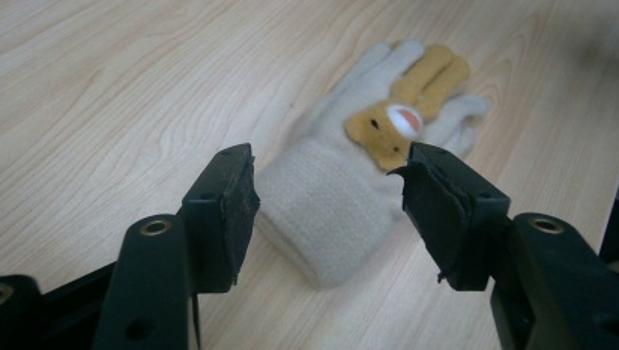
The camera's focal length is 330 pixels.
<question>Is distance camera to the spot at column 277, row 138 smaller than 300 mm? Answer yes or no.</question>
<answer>Yes</answer>
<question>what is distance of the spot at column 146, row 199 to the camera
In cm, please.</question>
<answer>19.7</answer>
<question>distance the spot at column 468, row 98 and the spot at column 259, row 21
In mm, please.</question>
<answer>176</answer>
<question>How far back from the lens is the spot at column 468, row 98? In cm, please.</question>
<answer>24.7</answer>
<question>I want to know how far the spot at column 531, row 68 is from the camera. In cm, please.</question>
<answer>28.6</answer>
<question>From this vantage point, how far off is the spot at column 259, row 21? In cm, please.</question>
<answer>26.5</answer>
